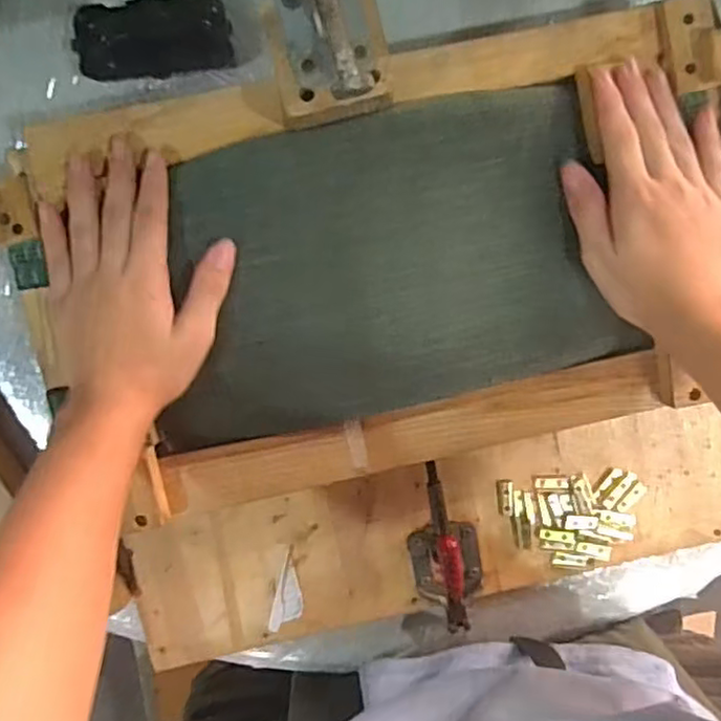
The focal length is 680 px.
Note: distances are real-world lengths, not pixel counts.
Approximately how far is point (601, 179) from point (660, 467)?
24.7cm

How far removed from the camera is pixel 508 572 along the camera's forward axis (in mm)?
561

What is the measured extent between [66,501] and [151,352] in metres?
0.106

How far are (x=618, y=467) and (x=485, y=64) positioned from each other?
0.329m

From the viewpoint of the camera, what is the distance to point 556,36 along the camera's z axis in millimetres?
466

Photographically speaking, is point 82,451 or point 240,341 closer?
point 82,451

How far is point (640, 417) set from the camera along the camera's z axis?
1.797 ft

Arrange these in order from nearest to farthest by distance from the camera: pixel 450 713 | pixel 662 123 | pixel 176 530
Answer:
pixel 450 713
pixel 662 123
pixel 176 530

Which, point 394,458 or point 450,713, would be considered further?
point 394,458

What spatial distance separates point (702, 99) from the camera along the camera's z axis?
18.32 inches

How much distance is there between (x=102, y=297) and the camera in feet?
1.484

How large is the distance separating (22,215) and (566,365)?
0.392 metres

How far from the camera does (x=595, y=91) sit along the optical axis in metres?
0.452

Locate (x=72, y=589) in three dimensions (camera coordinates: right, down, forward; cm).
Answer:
(-14.8, 11.8, 35.7)

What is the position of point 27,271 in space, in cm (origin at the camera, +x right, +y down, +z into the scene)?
(-23.0, -6.1, 48.2)

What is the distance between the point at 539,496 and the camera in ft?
1.812

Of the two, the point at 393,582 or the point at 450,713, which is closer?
the point at 450,713

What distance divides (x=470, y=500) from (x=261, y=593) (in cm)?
18.8

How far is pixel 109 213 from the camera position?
0.461 metres

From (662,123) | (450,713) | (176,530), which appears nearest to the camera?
(450,713)

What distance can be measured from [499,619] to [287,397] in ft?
0.936

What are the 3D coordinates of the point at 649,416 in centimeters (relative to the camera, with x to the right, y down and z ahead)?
(23.6, 4.6, 54.8)

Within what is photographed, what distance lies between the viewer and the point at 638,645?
1.912ft
